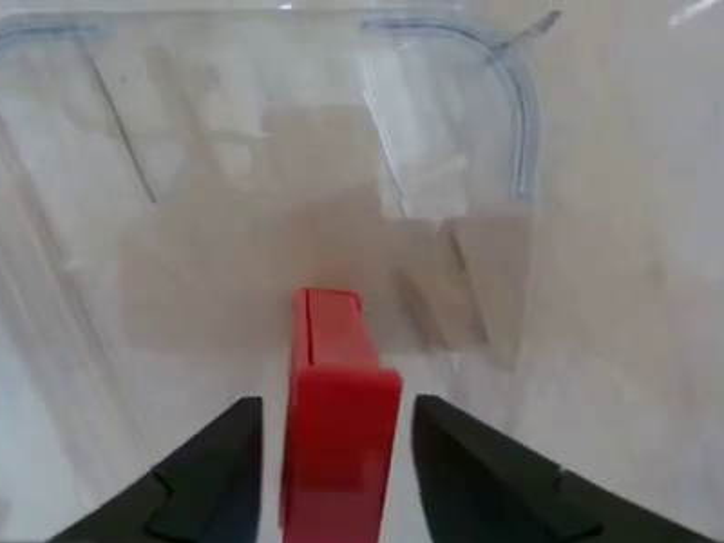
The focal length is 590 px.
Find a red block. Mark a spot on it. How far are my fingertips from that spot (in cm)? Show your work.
Where the fingertips would meet: pixel (346, 422), depth ≈ 10.9 cm
Red block: pixel (341, 390), depth ≈ 9.1 cm
Forward = object depth - fingertip depth = 9.1 - 10.9 = -1.8 cm
Right of the fingertips ≈ -0.3 cm
Down from the fingertips ≈ -0.8 cm
Distance = √(forward² + right² + down²) = √((-1.8)² + (-0.3)² + (-0.8)²) = 2.0 cm
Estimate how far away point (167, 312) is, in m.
0.156
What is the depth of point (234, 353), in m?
0.158
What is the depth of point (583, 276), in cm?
15.0
